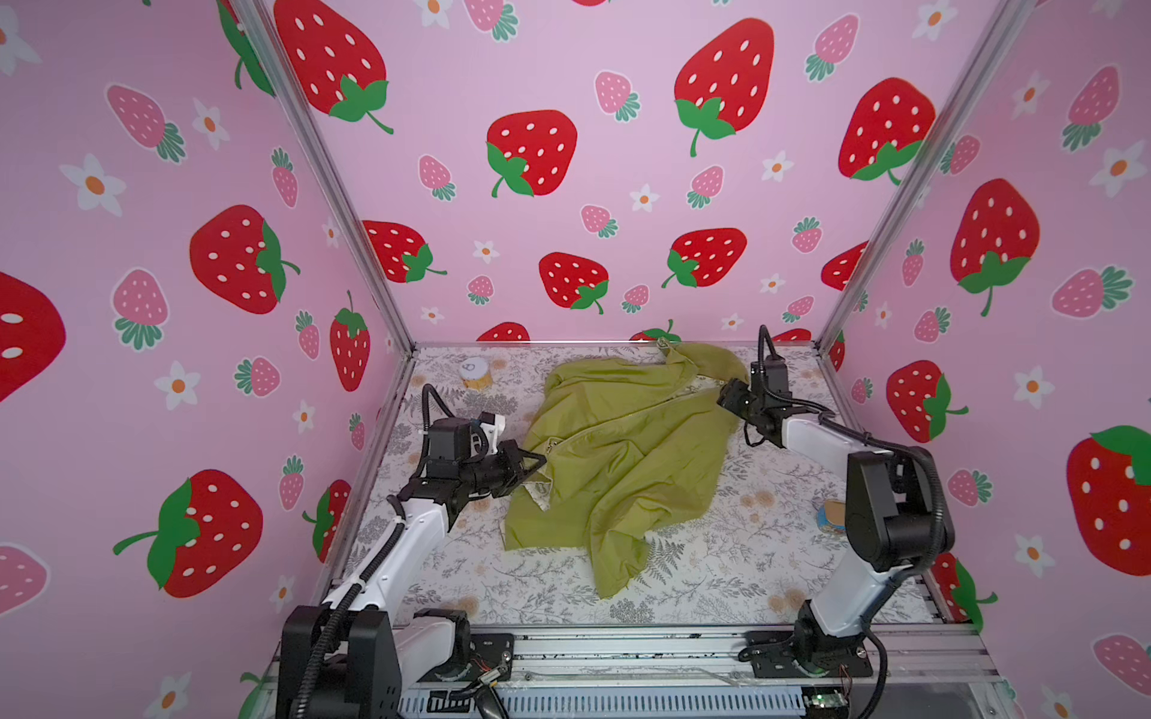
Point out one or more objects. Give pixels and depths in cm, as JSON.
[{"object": "small white yellow cup", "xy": [475, 374], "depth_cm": 110.6}]
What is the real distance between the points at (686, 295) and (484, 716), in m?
0.978
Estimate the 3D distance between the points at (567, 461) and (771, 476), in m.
0.470
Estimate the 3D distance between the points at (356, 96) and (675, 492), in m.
0.980
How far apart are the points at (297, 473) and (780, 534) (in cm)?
95.6
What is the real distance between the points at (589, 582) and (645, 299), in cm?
70.5
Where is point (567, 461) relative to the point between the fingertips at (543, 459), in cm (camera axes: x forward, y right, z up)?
4.6, 4.3, -1.1
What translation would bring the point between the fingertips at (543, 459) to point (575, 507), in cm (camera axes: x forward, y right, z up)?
7.4, 5.8, -11.3
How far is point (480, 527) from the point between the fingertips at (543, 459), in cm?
22.4
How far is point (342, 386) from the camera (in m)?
0.972
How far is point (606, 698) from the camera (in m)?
0.721
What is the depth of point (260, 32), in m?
0.700
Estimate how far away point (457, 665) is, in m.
0.696
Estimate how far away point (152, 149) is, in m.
0.553
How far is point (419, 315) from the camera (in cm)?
119.1
